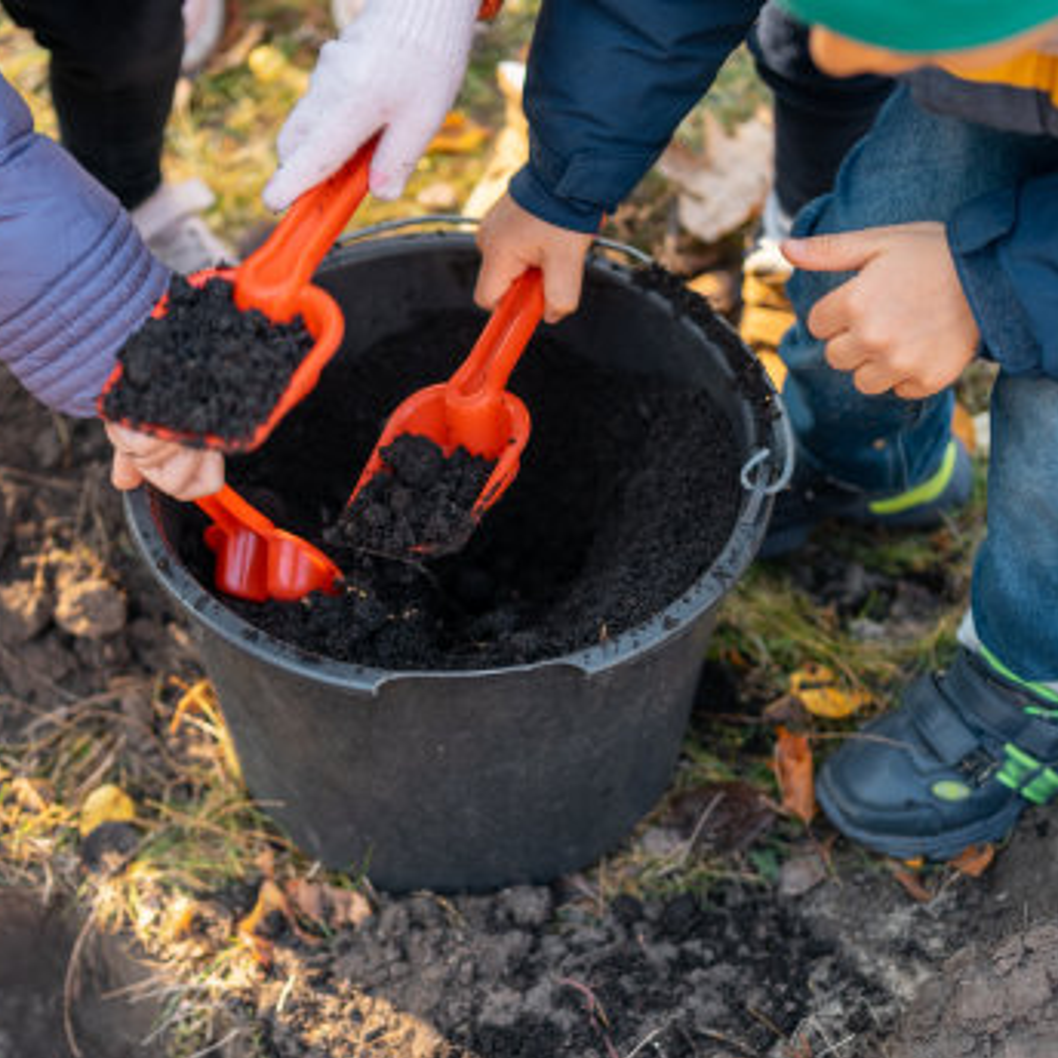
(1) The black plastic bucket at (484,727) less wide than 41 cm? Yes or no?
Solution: Yes.
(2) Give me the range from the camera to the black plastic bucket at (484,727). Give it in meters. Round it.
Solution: 0.82 m or so.
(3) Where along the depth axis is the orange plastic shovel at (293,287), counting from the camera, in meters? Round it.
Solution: Somewhere near 0.75 m.
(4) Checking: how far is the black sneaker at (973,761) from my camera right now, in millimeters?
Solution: I'd estimate 935 mm.
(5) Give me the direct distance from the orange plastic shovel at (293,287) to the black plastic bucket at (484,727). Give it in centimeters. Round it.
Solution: Estimated: 20 cm.
